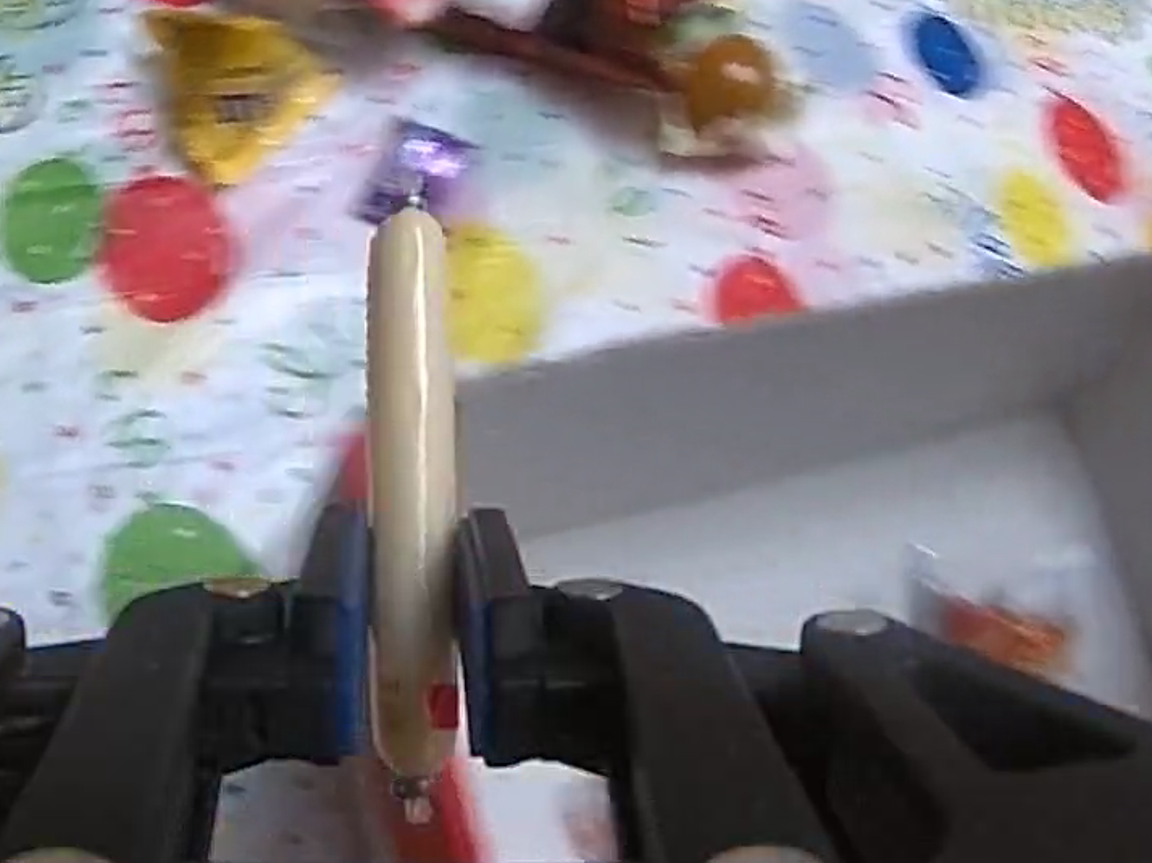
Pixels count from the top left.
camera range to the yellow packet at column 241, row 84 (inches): 13.8
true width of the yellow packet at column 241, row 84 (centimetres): 5.9
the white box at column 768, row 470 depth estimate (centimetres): 33.2
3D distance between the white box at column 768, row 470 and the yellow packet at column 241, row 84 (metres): 0.190
